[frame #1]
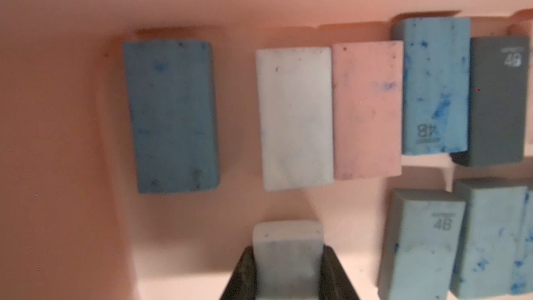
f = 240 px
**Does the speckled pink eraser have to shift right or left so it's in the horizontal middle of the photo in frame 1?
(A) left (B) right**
(A)

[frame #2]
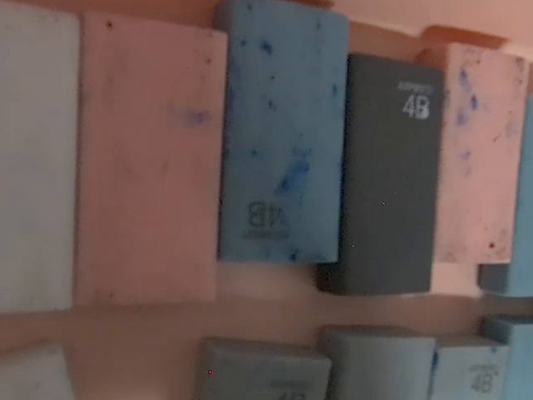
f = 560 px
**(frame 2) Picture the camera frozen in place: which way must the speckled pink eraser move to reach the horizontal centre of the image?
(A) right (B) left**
(A)

